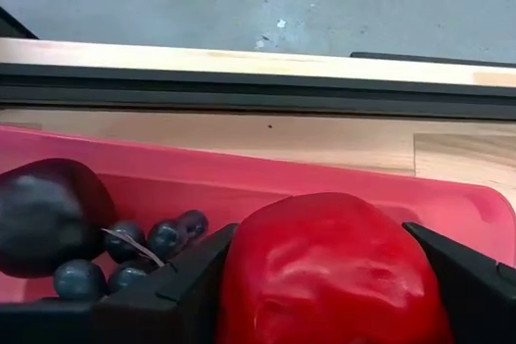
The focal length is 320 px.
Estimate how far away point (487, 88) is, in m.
0.20
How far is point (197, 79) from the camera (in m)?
0.18
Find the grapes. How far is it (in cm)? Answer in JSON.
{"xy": [126, 256], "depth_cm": 14.3}
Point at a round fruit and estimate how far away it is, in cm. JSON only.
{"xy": [39, 216], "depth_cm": 13.0}
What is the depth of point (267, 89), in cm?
18.7
